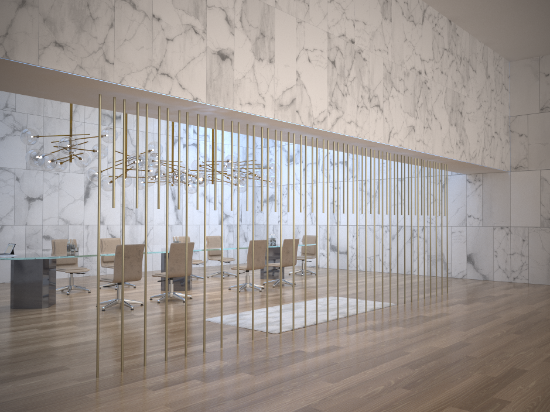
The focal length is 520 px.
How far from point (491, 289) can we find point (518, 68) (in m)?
5.06

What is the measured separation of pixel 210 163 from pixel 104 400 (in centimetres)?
1210

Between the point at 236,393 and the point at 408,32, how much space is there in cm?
640

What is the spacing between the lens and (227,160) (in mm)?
10511

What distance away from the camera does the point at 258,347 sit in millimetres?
5548

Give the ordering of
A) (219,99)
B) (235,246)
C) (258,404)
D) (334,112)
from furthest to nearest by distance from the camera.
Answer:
(235,246) → (334,112) → (219,99) → (258,404)

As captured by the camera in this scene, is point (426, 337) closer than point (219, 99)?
No

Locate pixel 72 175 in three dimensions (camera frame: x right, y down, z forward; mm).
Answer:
(-4840, -720, 12406)

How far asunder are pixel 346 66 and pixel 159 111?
2967mm

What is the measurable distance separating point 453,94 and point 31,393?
8.28 metres

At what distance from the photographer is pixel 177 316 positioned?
7.35 meters

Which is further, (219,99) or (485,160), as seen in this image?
(485,160)

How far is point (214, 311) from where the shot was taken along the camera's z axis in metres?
7.75

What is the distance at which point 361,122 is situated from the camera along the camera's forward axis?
715 cm

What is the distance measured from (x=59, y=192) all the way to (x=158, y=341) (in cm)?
760

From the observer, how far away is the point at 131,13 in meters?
4.46

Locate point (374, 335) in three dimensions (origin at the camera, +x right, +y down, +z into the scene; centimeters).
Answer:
(118, 154, 614)

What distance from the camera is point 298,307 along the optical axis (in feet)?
26.3

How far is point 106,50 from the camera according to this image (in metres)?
4.28

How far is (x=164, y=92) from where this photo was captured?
4.70 m

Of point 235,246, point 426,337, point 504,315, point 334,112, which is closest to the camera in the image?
point 426,337

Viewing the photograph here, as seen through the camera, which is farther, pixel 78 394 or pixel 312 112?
pixel 312 112

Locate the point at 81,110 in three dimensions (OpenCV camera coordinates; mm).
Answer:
(-4697, -2305, 12605)
